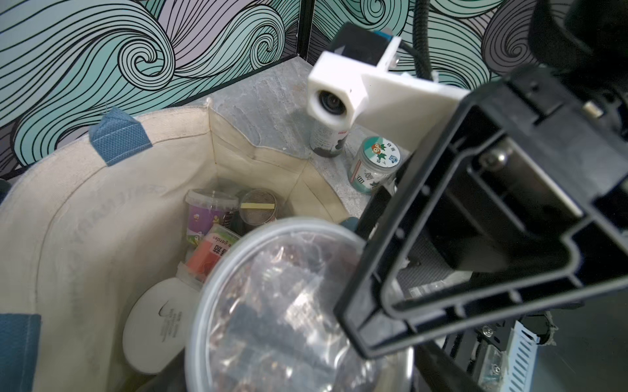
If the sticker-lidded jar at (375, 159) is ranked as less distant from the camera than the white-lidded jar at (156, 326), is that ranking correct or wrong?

wrong

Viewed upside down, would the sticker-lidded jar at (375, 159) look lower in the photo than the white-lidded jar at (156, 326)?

yes

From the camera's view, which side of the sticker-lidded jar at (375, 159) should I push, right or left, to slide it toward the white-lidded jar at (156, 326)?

right

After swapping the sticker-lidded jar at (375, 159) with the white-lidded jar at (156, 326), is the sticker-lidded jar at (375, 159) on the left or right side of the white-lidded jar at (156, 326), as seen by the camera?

left

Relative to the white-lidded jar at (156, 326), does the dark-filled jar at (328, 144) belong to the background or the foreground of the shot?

the background

